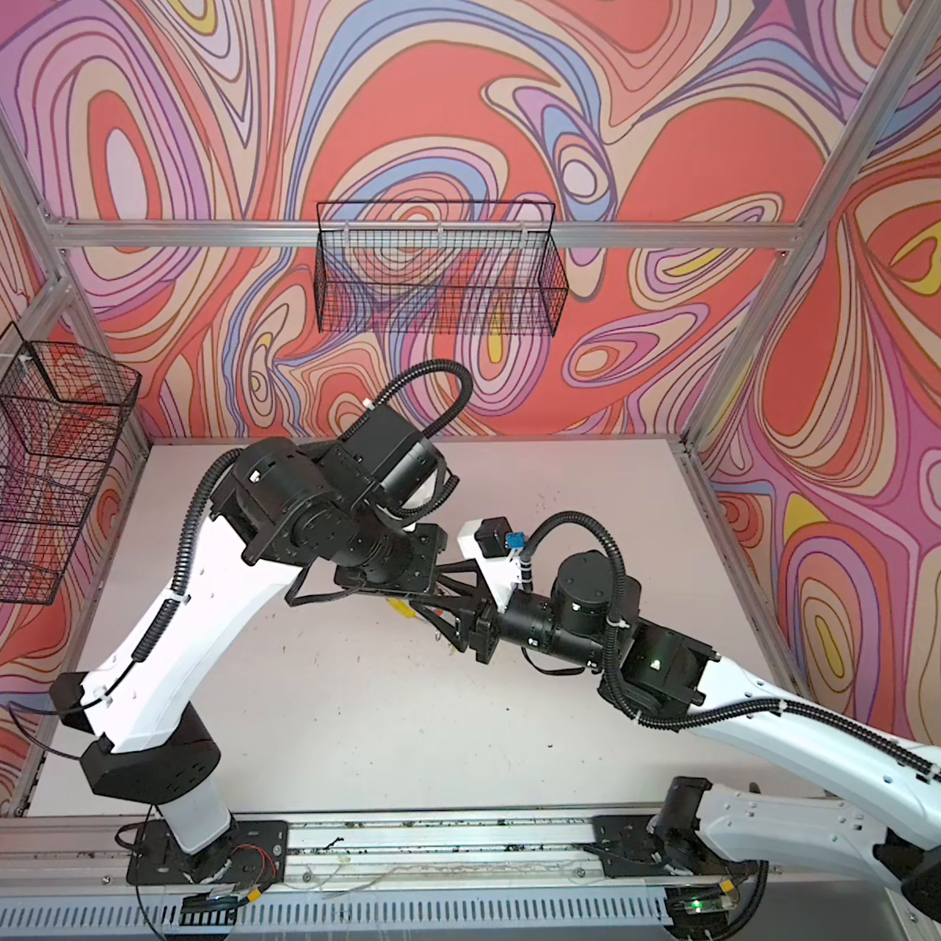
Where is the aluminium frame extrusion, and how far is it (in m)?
(41, 201), 0.877 m
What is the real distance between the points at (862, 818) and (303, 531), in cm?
55.5
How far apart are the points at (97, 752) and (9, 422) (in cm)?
58.8
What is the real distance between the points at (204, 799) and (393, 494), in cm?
39.3
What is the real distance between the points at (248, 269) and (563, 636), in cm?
80.4
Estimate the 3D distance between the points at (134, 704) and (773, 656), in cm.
98.4
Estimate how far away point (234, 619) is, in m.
0.41
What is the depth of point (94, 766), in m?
0.39
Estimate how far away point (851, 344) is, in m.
0.85
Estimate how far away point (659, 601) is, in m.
1.00
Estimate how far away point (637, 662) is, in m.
0.53
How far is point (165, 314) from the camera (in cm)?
105.1
